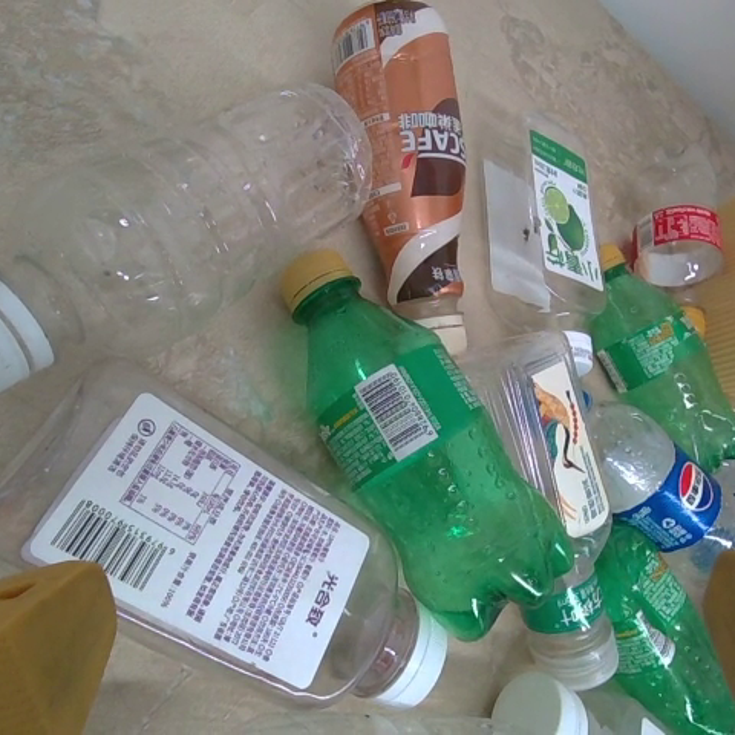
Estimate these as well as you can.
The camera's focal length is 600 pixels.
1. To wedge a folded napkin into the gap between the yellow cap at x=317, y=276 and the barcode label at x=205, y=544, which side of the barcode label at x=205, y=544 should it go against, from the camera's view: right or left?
right
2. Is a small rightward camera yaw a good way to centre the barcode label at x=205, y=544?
no
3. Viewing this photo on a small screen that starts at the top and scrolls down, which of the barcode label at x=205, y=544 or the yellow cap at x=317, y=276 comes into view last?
the barcode label
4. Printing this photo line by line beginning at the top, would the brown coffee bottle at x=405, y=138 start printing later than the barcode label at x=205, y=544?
no
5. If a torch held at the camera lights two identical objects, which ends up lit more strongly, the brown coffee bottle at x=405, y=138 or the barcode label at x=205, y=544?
the barcode label
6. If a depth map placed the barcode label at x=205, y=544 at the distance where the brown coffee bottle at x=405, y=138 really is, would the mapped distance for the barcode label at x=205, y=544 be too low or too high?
too high
